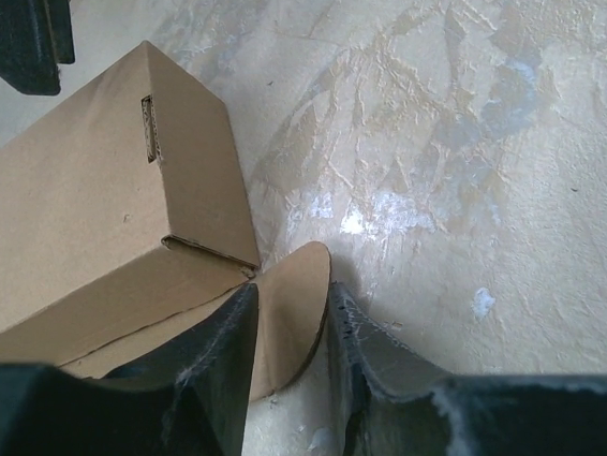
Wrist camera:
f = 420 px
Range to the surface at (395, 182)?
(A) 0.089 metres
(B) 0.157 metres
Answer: B
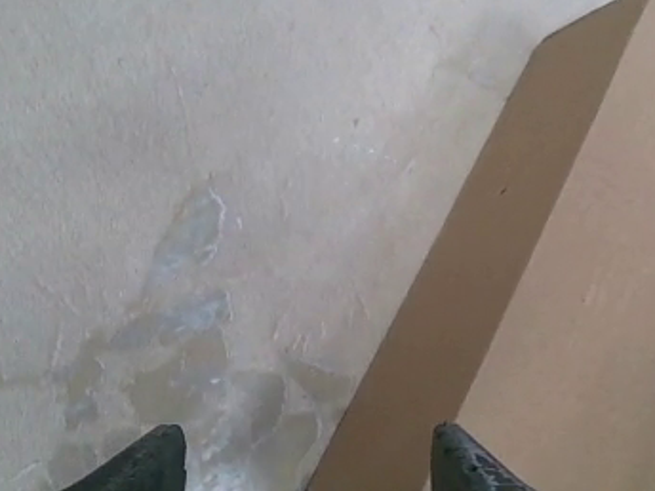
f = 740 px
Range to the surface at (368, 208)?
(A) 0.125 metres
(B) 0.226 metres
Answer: B
